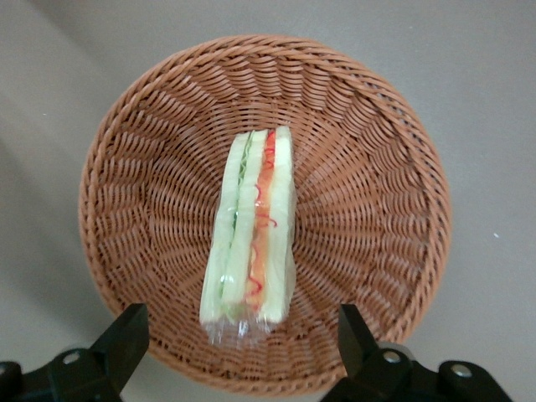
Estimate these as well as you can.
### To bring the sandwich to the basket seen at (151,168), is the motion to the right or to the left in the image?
left

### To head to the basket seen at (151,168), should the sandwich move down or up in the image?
up

